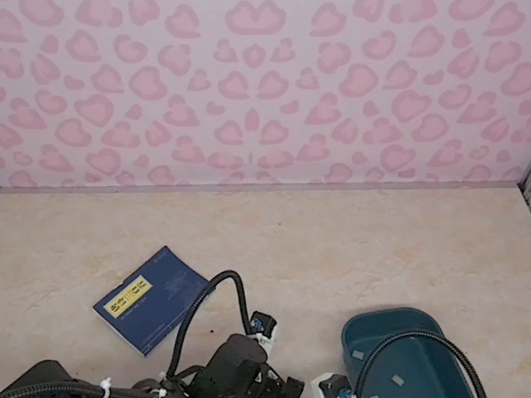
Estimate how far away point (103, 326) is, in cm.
101.0
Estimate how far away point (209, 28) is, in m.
1.00
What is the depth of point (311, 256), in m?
1.12
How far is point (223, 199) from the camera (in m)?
1.22
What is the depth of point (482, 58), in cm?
104.2
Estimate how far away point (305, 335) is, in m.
1.01
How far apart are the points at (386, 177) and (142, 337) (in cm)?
63.4
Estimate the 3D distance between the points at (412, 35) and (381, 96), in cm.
12.5
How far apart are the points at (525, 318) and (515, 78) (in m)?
0.44
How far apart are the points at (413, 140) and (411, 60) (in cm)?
19.2
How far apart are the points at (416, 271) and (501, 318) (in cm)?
16.4
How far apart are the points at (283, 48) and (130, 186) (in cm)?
44.6
